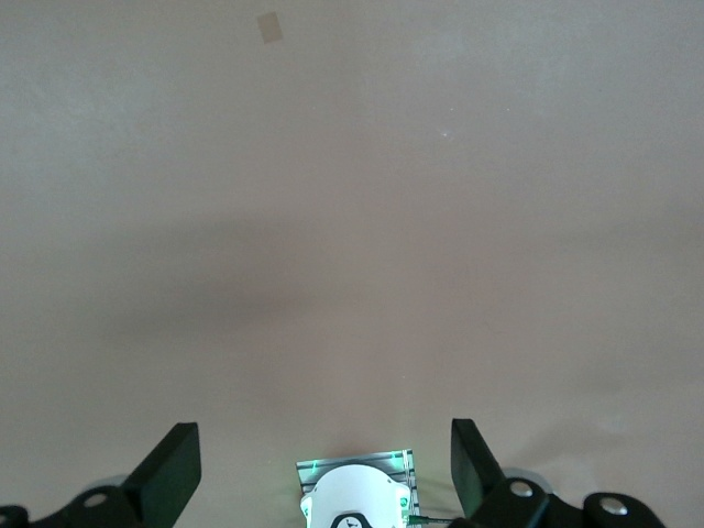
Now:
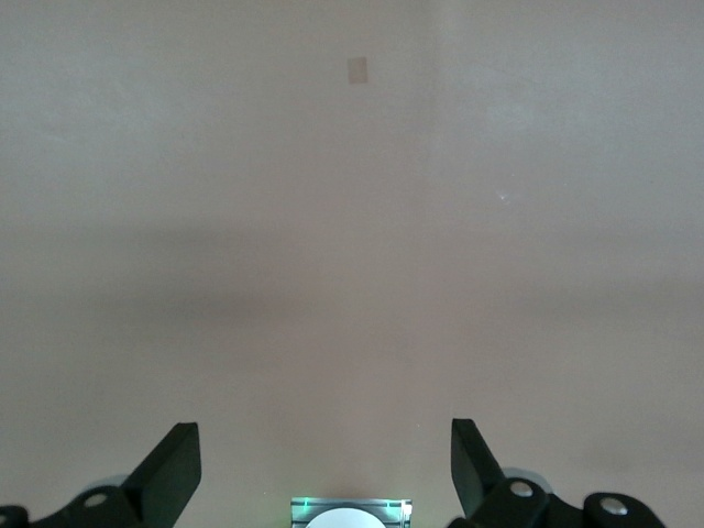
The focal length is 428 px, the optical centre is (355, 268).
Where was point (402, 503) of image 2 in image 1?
[403, 453]
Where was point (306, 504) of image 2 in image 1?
[314, 466]
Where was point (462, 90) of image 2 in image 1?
[382, 28]
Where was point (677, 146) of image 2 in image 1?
[621, 47]
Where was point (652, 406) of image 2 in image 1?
[638, 322]
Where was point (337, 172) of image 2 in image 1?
[271, 138]
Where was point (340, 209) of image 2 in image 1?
[283, 175]
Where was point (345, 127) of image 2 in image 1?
[270, 89]
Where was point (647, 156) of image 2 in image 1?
[591, 64]
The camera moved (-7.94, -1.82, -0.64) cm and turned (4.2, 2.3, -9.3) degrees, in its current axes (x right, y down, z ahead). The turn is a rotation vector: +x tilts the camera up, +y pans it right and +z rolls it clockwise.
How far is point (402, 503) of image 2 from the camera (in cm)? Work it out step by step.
In image 1: (403, 453)
Lens distortion: small
Corrected for the turn = (403, 453) rotated by (-4.2, -2.3, 9.3) degrees = (353, 495)
Disparity in x = 353 − 402 = -49 px
Pixels from centre = 353 − 355 = -2 px
Depth = (focal length × move right − pixels from centre × move ahead) / disparity = (428 × (-7.94) − (-2) × (-0.64)) / (-49) = (-3398.32 − 1.28) / (-49) = -3399.6 / (-49) = 69.4 cm
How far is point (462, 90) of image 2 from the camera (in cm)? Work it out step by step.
In image 1: (382, 28)
Lens distortion: small
Corrected for the turn = (382, 28) rotated by (-4.2, -2.3, 9.3) degrees = (399, 74)
Disparity in x = 399 − 462 = -63 px
Pixels from centre = 399 − 355 = 44 px
Depth = (focal length × move right − pixels from centre × move ahead) / disparity = (428 × (-7.94) − 44 × (-0.64)) / (-63) = (-3398.32 − (-28.16)) / (-63) = -3370.16 / (-63) = 53.5 cm
